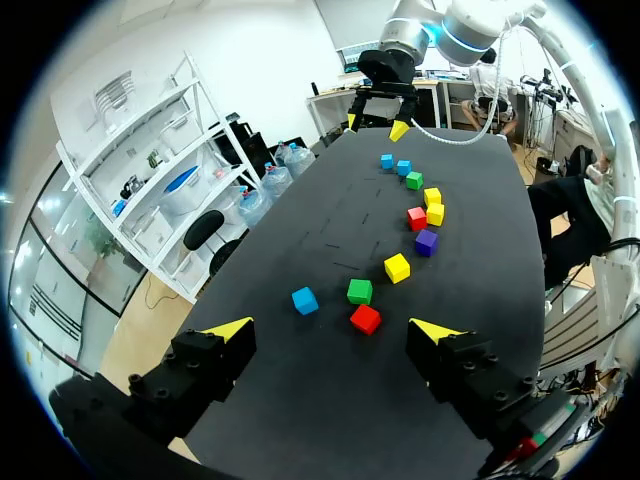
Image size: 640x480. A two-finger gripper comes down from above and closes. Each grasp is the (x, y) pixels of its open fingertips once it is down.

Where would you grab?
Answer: [[294, 310], [322, 296]]

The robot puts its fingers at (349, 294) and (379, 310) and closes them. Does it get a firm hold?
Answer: No

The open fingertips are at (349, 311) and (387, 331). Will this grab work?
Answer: Yes

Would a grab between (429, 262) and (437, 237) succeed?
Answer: Yes

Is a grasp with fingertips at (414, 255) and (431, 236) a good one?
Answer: Yes

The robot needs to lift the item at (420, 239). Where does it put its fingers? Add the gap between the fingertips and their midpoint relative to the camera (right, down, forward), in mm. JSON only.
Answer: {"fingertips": [[413, 241], [439, 252]], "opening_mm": 53, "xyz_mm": [168, 4, 340]}

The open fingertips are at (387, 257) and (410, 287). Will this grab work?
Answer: Yes

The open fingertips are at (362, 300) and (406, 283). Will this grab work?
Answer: No

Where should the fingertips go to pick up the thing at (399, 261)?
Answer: [[383, 279], [411, 265]]

